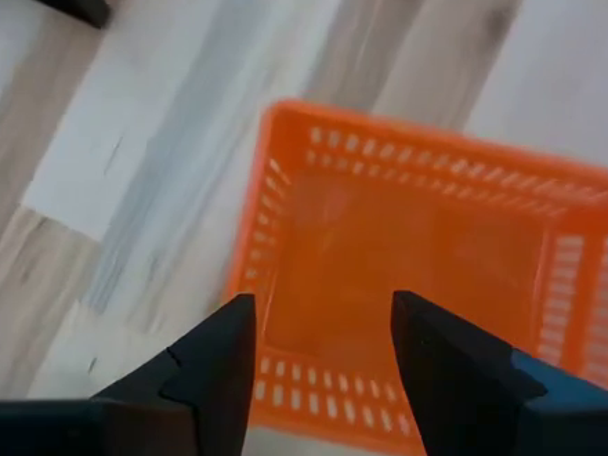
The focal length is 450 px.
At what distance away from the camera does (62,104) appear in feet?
0.692

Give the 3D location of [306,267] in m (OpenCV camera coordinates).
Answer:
(0.001, 0.019, 0.213)

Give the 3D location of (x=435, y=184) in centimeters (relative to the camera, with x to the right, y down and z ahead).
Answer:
(5.9, -2.0, 20.6)

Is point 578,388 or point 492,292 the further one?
point 492,292

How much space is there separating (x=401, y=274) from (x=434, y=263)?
0.055 feet

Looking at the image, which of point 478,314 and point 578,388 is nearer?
point 578,388

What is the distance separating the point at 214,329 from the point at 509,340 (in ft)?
0.593

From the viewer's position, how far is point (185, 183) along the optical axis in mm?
213

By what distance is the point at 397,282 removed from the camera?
0.216 meters

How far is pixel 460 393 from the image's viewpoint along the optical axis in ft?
0.243

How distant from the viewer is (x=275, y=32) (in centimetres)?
22.0

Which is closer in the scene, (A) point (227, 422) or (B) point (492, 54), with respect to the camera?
(A) point (227, 422)

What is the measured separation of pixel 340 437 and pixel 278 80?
0.526 ft

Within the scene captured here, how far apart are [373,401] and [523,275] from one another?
0.310 feet

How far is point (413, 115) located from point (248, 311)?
162 mm

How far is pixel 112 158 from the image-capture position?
0.212m

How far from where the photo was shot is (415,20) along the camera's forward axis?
22.5cm

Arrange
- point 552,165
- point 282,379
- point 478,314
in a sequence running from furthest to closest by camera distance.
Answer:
point 478,314, point 282,379, point 552,165

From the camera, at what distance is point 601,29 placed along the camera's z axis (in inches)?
9.06

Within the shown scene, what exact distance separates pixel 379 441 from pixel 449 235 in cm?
10.2

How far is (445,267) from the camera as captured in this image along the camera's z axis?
0.217 meters

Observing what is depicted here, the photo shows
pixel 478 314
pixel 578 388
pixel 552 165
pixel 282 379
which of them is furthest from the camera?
pixel 478 314

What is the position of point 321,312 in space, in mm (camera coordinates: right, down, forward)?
(8, 41, 213)
